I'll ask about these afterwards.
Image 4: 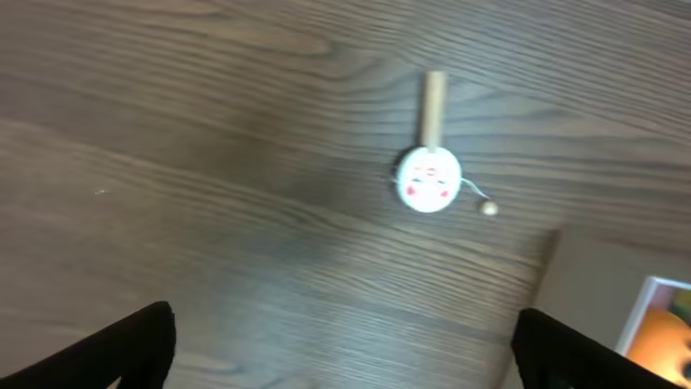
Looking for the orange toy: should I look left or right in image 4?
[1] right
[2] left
1

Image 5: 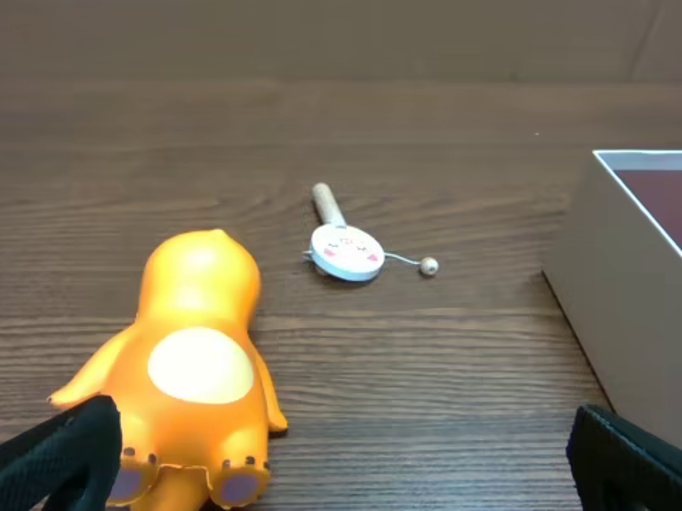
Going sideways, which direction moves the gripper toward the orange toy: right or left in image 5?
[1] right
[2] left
2

